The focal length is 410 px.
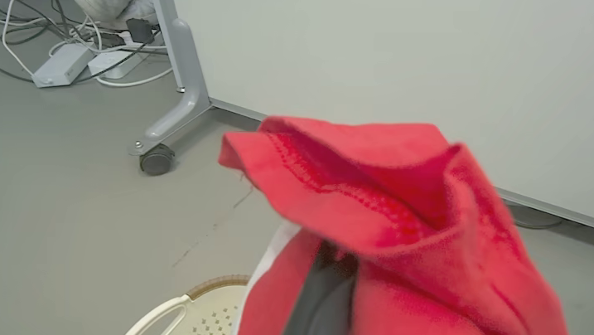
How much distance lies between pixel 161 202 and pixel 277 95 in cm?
28.7

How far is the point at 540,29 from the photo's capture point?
0.46 meters

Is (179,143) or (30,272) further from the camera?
(179,143)

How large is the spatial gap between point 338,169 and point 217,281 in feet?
1.32

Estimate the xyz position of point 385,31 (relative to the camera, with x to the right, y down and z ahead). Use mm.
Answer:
(127, -197, 584)

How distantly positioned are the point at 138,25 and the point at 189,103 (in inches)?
19.90

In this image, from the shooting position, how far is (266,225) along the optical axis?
722 mm

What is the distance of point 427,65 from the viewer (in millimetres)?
577

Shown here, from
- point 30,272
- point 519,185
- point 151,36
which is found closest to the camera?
point 519,185

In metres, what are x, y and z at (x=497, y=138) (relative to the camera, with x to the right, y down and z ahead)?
(0.305, -0.045, 0.582)

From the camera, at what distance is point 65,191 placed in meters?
0.83

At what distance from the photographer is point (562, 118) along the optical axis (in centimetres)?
50.6

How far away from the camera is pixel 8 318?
0.64m

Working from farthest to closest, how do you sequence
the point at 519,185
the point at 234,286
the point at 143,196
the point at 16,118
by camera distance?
1. the point at 16,118
2. the point at 143,196
3. the point at 519,185
4. the point at 234,286

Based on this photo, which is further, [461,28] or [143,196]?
[143,196]

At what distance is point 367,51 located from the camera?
622 millimetres

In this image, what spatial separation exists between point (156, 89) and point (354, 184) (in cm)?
108.3

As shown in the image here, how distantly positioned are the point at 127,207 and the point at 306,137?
2.448 ft

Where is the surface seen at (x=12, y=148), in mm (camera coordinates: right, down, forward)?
(-590, -37, 947)

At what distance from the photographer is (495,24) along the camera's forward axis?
49.1 centimetres

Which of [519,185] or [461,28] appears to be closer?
[461,28]

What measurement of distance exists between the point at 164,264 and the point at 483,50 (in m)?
0.58

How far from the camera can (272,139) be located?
0.384 feet
